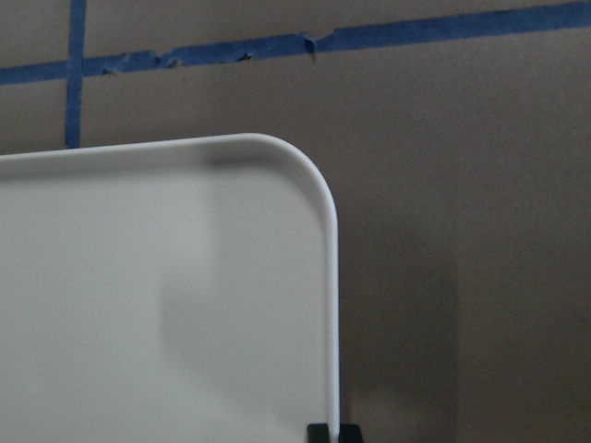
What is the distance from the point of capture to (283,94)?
0.191 meters

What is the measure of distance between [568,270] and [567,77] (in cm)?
7.1

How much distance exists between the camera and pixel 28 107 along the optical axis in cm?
23.7

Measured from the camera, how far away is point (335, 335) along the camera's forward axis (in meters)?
0.161

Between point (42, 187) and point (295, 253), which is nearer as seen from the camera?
point (295, 253)

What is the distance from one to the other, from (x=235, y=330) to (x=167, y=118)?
0.354ft

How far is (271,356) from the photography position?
170 mm

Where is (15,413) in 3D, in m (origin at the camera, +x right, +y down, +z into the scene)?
(-0.130, 0.090, 0.197)

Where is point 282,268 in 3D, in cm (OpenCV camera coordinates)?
(-0.6, 1.9, 17.2)

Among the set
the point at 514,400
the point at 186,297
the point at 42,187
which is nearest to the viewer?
the point at 514,400

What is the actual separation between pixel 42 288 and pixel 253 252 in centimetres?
10.6

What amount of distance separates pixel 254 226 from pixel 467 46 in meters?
0.112

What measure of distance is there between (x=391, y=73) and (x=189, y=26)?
102 mm

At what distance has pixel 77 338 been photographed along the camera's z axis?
0.193 m

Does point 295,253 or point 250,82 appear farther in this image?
point 250,82

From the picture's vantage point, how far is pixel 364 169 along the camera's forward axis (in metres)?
0.178

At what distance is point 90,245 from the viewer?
0.643 feet

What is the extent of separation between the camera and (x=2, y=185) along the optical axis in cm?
21.2

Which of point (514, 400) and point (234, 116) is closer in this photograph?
point (514, 400)

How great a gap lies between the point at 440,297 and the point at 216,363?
0.094m

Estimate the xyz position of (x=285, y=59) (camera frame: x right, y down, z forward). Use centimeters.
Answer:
(-0.5, -7.2, 19.2)

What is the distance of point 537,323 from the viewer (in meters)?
0.156

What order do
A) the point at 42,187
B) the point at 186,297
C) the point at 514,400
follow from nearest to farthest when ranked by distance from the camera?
1. the point at 514,400
2. the point at 186,297
3. the point at 42,187
